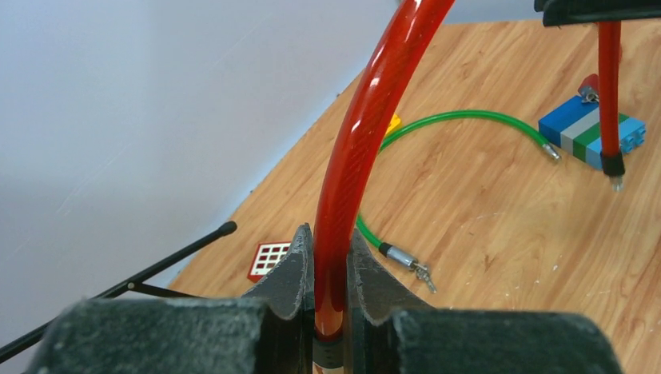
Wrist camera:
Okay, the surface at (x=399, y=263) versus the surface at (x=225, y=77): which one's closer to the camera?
surface at (x=399, y=263)
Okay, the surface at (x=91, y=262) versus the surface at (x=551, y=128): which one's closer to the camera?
surface at (x=551, y=128)
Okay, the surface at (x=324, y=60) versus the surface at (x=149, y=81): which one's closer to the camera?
surface at (x=149, y=81)
